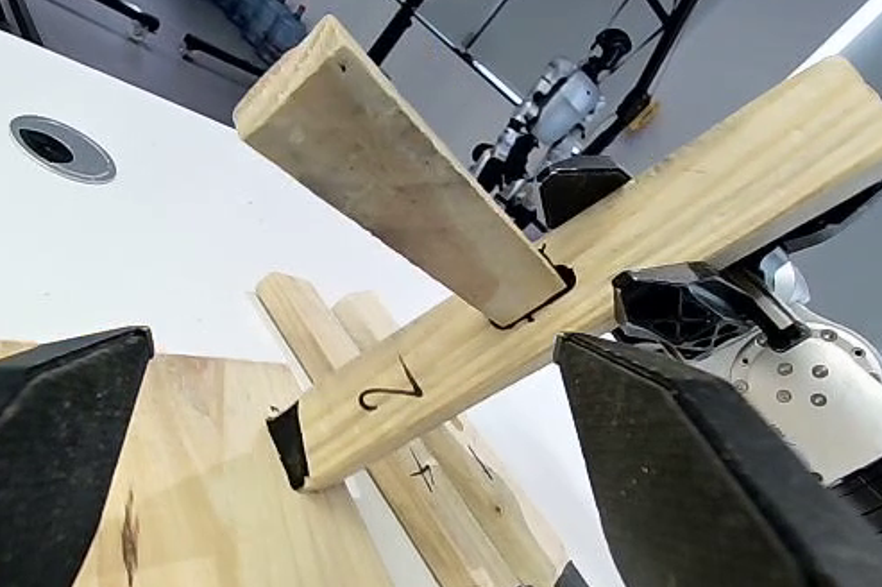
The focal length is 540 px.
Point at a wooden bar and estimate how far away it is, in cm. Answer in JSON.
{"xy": [818, 140], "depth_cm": 14.0}
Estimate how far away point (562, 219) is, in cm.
19.7
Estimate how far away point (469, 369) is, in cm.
19.6
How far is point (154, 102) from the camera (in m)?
0.451
